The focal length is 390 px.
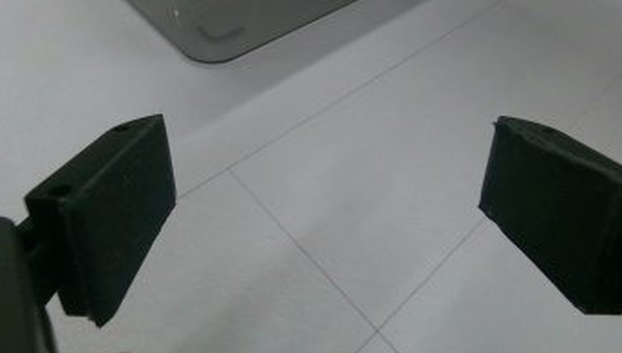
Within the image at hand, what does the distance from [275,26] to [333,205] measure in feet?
0.38

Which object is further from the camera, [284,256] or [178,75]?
[178,75]

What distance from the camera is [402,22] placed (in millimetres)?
259

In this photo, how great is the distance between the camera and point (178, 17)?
19.2 centimetres

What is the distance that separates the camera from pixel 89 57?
0.21m

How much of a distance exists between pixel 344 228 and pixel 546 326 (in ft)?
0.28

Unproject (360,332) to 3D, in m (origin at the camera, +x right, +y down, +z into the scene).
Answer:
(0.018, 0.057, 0.143)

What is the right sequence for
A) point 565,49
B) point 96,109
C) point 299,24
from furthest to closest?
point 565,49 → point 299,24 → point 96,109

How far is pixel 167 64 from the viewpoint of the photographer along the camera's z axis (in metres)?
0.21

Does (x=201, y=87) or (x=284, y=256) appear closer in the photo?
(x=284, y=256)

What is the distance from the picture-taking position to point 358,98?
0.702ft

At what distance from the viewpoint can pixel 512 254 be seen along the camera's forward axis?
17.0 cm

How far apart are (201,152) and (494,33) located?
0.21 m

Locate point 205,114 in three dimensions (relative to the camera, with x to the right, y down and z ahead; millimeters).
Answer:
(-53, -31, 194)

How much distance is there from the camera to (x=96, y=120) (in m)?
0.18

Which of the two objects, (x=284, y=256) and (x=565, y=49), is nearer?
(x=284, y=256)

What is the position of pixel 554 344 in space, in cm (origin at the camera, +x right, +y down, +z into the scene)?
(9.1, 6.3, 15.0)

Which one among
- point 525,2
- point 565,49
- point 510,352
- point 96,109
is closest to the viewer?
point 510,352

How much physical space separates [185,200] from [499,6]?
26.2cm

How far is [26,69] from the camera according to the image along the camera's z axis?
0.20 m

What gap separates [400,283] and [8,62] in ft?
0.73

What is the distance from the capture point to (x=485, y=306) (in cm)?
15.5

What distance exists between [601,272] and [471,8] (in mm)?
255
